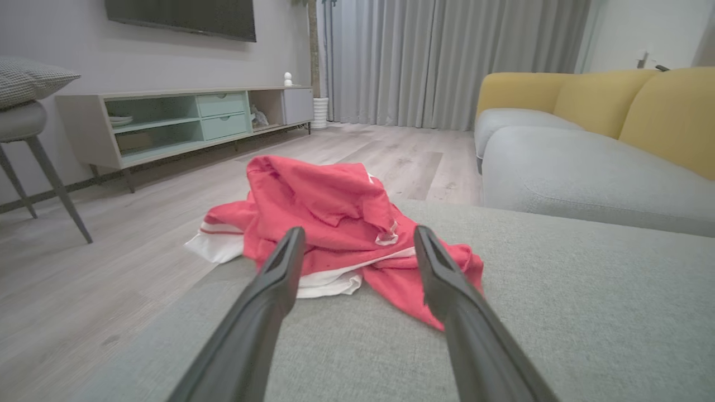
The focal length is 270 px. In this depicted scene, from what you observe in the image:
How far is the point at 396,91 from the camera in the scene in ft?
11.458

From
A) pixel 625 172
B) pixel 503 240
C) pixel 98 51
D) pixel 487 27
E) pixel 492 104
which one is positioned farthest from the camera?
pixel 487 27

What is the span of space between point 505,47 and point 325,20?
219.5 cm

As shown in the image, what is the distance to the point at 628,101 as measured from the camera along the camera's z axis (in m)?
1.256

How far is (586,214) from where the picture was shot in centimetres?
57.0

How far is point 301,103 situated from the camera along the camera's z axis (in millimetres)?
2669

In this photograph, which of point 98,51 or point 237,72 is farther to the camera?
point 237,72

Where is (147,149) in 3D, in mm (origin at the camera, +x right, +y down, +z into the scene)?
(-1249, -379, 1585)

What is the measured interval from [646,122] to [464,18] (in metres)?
2.570

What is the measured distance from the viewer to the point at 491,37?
2.948 meters

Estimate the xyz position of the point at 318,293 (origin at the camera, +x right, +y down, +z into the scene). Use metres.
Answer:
(-0.037, 0.075, 0.255)

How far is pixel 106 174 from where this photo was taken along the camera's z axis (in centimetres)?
158.8

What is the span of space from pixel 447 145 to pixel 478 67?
1291 mm

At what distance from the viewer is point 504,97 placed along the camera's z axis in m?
2.537

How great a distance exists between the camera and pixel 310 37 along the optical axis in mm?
2920

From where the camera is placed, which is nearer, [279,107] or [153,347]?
[153,347]

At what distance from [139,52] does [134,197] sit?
95.9 centimetres

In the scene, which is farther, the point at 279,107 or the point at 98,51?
the point at 279,107

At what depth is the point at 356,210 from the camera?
0.285m

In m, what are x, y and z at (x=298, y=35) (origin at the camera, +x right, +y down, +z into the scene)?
(-0.665, -2.002, 3.016)

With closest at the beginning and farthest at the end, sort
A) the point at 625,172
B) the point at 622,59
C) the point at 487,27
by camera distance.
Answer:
the point at 625,172 → the point at 622,59 → the point at 487,27

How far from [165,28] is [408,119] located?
8.818 ft

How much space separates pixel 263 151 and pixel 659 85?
241.0 cm
